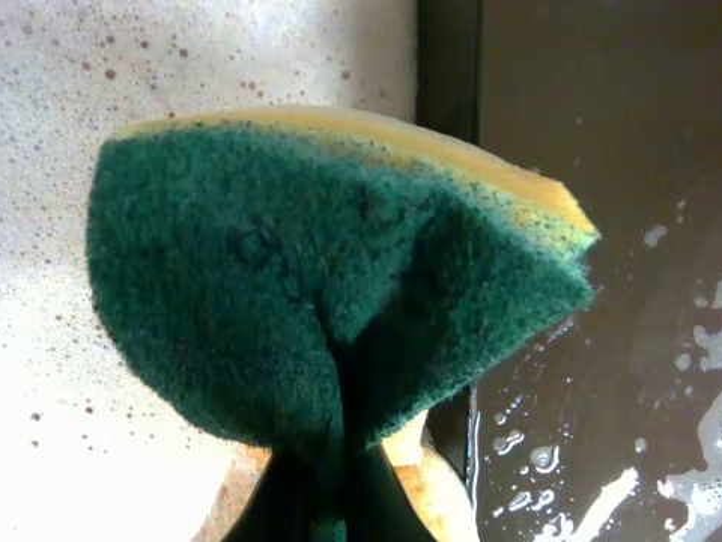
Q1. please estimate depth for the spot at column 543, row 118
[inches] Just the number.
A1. 5.8

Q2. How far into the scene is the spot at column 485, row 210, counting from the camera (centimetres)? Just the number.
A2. 7.5

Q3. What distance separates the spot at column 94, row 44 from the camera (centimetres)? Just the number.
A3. 12.3

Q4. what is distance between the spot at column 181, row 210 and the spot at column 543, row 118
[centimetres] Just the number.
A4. 11.5

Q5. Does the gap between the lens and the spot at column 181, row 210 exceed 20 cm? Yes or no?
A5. No.

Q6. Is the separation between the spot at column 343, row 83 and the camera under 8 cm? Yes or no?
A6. No.

